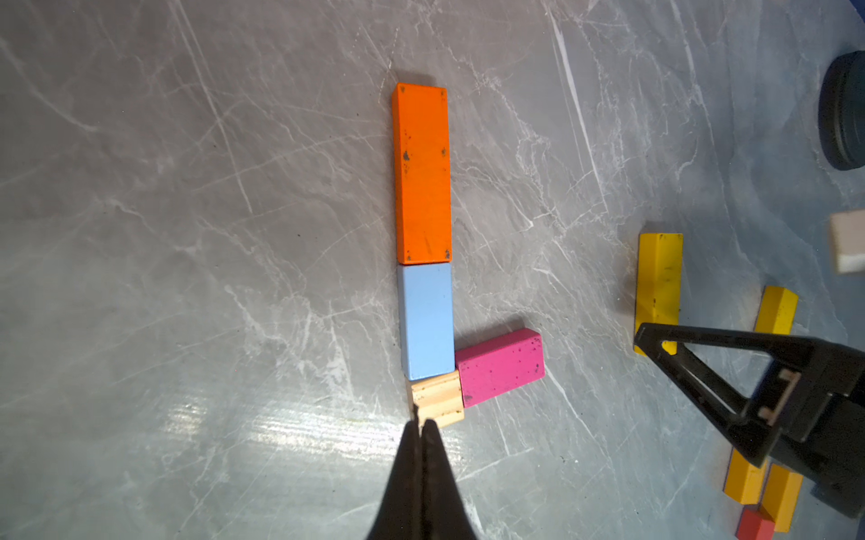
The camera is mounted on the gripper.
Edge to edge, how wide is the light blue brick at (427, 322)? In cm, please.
3.0 cm
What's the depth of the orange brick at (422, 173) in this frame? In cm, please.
16.3 cm
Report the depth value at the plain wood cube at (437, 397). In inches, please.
6.9 in
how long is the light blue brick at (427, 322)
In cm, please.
6.0 cm
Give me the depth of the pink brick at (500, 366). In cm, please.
18.7 cm
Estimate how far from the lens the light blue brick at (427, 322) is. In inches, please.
6.7 in
